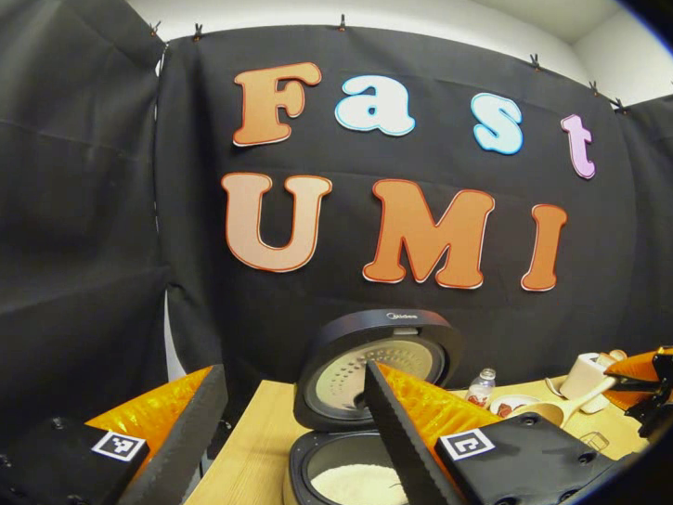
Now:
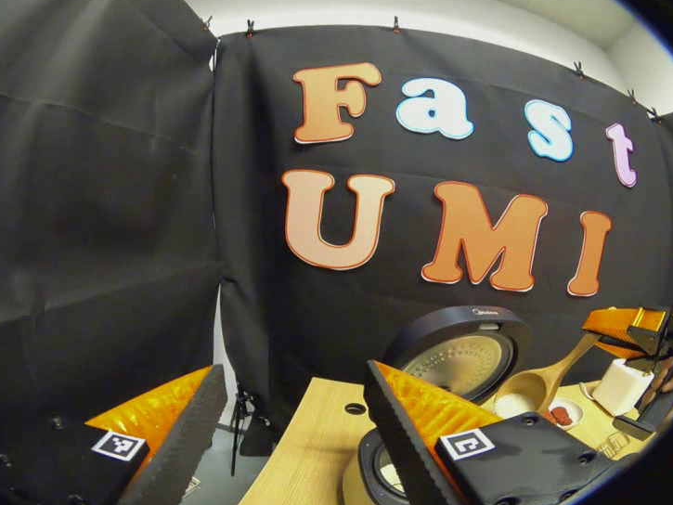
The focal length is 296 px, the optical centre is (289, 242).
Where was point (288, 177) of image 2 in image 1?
[227, 180]
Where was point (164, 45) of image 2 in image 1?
[108, 54]
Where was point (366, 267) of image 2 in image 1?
[306, 269]
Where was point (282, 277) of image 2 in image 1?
[226, 280]
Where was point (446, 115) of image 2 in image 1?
[386, 112]
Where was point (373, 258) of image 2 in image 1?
[313, 259]
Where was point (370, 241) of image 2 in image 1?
[309, 242]
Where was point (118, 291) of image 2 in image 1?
[60, 299]
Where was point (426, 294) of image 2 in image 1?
[368, 294]
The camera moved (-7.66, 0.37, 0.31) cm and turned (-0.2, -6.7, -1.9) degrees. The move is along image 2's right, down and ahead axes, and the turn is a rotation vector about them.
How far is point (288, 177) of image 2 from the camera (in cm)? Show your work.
Same point in image 1: (227, 180)
Lens distortion: too large to triangulate
Estimated depth ≈ 88.2 cm
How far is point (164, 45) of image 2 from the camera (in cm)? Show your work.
Same point in image 1: (108, 54)
Lens distortion: too large to triangulate
Estimated depth ≈ 61.5 cm
